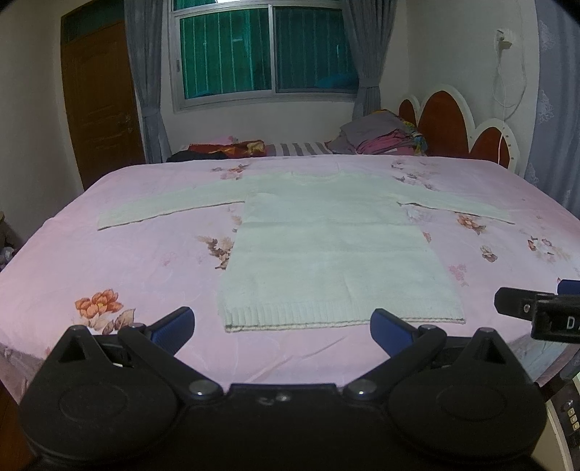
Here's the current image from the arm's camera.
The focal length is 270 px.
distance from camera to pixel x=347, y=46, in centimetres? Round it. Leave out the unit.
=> 179
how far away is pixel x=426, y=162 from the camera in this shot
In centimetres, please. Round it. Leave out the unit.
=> 89
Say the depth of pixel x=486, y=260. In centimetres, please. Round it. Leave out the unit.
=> 40
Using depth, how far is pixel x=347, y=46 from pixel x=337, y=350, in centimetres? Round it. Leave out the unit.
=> 239
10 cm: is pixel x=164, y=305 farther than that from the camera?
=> yes
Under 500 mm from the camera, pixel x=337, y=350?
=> yes
